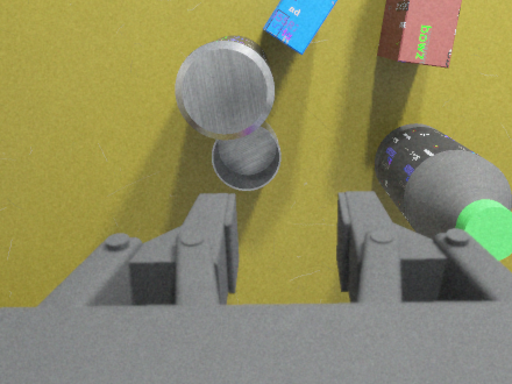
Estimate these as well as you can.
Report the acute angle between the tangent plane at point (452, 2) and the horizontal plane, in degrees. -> 0
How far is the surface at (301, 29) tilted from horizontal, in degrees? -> 0
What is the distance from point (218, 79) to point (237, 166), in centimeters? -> 14.9
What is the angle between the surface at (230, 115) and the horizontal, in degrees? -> 0
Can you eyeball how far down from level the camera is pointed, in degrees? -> 74
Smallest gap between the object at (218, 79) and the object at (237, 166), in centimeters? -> 0.6
